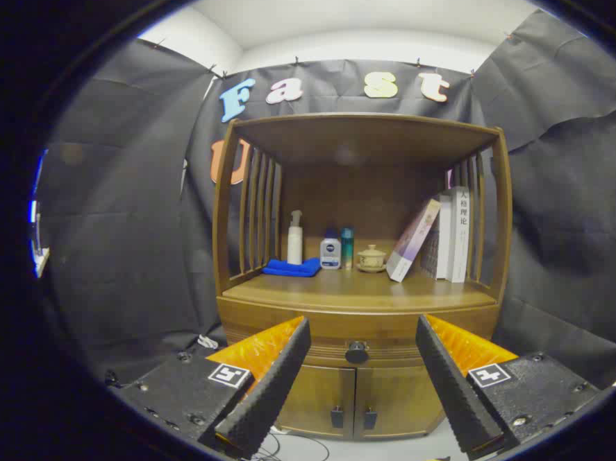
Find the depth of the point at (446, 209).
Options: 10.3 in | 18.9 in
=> 18.9 in
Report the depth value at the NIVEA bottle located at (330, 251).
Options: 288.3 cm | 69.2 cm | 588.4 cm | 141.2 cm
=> 69.2 cm
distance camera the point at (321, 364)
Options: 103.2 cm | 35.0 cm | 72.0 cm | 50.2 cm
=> 35.0 cm
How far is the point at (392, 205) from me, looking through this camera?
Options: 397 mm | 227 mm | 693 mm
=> 693 mm
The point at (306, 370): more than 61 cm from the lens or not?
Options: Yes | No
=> No
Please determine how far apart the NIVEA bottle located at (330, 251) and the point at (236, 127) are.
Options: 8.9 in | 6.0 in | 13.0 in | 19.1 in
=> 19.1 in
